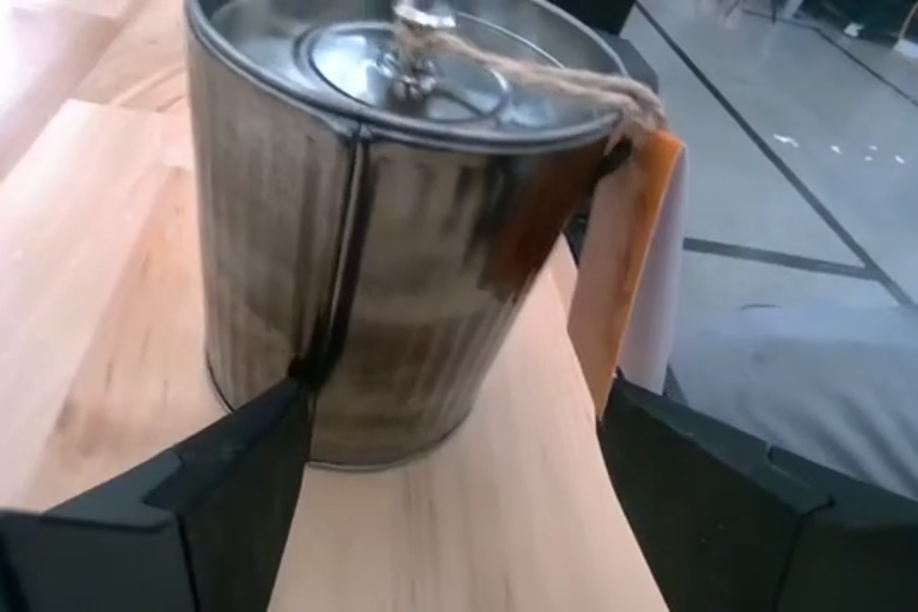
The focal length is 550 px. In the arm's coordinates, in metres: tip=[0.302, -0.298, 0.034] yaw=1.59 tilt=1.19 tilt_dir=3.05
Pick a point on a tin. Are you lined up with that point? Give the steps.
Tin: at (453, 408)
Going straight down, the gripper lands at: (410, 498)
Error right in the picture: about 0.006 m
Error up in the picture: about 0.016 m
Picture right, in the arm's axes = (cos(yaw), sin(yaw)) = (cos(1.59), sin(1.59)) = (-0.019, 1.000)
Picture up, in the arm's axes = (-sin(yaw), cos(yaw)) = (-1.000, -0.019)
Move = error right * picture right + error up * picture up = 0.006 * (-0.019, 1.000) + 0.016 * (-1.000, -0.019) = (-0.016, 0.006) m
New position = tip + move = (0.302, -0.298) + (-0.016, 0.006) = (0.286, -0.292) m
Distance to move = sqrt((-0.016)^2 + 0.006^2) = 0.017 m
Lined up (within 0.02 m)? 0.017 < 0.02, so yes
